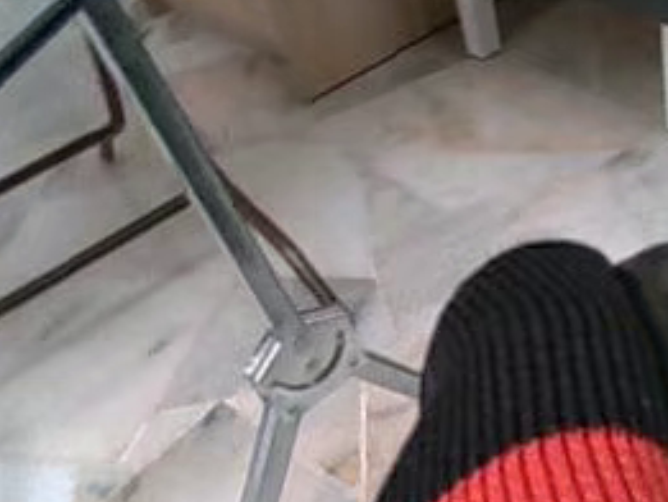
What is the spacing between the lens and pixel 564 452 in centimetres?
7.0

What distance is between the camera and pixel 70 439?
1146 millimetres

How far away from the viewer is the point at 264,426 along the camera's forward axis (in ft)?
2.42

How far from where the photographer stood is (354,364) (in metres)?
0.75

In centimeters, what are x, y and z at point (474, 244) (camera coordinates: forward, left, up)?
(123.3, -17.1, 0.9)

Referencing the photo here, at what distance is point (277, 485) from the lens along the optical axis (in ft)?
2.46

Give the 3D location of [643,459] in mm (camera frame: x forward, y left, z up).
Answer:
(69, -22, -15)

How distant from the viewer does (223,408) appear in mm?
1120

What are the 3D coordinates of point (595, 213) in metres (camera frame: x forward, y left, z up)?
(1.217, -0.314, 0.046)

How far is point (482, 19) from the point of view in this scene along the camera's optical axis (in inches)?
60.60

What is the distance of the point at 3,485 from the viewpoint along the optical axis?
111.7 centimetres

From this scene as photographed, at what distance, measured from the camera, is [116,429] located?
44.89 inches
